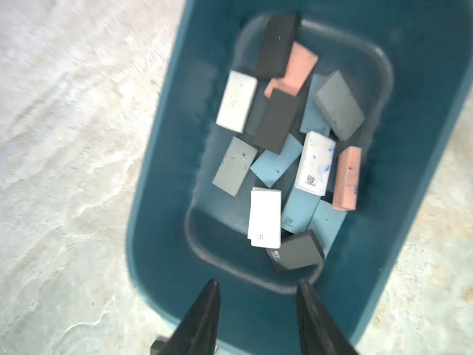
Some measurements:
The off-center distance of the white eraser at (x=264, y=218) from the gripper centerline is 0.003 m right.
The white eraser at (x=264, y=218) lies ahead of the gripper tips, along the gripper axis, by 0.070 m.
